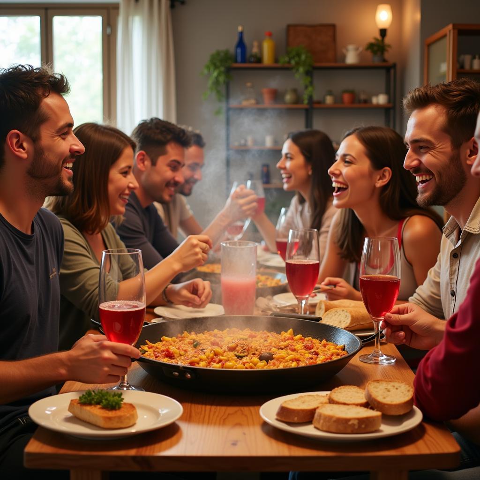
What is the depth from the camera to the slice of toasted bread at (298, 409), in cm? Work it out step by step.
Opposite edges: (277, 408), (328, 402)
Actual span across the view ≈ 8.5 cm
Span in pixels = √((328 − 277)² + (408 − 402)²) = 51 px
Focal length ≈ 590 px
Distance from the camera = focal length × actual span ÷ span in pixels = 590 × 8.5 ÷ 51 = 98.3 cm
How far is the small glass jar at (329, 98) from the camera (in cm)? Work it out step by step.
Opposite edges: (329, 90), (329, 105)
Actual span across the view ≈ 16.9 cm
Span in pixels = 105 − 90 = 15 px
Distance from the camera = focal length × actual span ÷ span in pixels = 590 × 16.9 ÷ 15 = 664.7 cm
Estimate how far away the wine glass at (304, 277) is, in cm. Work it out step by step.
Opposite edges: (302, 229), (302, 314)
Actual span across the view ≈ 25.0 cm
Span in pixels = 314 − 229 = 85 px
Distance from the camera = focal length × actual span ÷ span in pixels = 590 × 25.0 ÷ 85 = 173.5 cm
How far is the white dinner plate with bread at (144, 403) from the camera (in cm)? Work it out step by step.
Opposite edges: (28, 414), (182, 414)
Actual span across the view ≈ 26.2 cm
Span in pixels = 182 − 28 = 154 px
Distance from the camera = focal length × actual span ÷ span in pixels = 590 × 26.2 ÷ 154 = 100.4 cm
